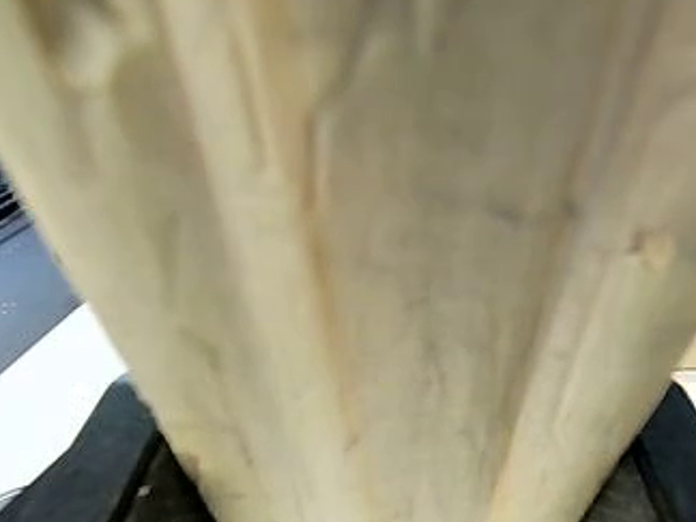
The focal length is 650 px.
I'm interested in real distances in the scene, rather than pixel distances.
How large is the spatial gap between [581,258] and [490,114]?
0.013 metres

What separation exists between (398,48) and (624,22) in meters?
0.012

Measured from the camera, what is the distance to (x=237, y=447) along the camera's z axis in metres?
0.062

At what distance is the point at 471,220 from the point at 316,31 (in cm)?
1.5

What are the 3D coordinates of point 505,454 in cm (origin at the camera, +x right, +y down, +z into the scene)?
(1.5, 1.8, 5.9)

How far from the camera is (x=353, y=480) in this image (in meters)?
0.063

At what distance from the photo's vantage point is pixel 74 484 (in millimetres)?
63

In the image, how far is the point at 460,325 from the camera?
1.94 inches

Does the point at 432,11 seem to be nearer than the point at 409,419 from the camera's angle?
Yes

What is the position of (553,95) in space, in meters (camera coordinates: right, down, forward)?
(0.012, -0.010, 0.037)

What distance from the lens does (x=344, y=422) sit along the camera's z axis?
0.188 ft

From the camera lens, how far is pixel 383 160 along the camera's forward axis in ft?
0.131

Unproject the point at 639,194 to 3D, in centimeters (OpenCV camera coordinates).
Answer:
(1.9, -0.4, 4.0)

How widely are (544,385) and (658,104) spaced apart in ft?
0.084

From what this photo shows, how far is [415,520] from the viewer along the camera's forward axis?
6.7cm

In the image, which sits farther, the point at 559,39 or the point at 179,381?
the point at 179,381

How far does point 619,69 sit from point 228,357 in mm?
36

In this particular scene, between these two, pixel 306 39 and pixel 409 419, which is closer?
pixel 306 39

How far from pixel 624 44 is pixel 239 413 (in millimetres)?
43

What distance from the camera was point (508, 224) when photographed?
43 mm

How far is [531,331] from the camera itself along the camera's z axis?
0.050 meters
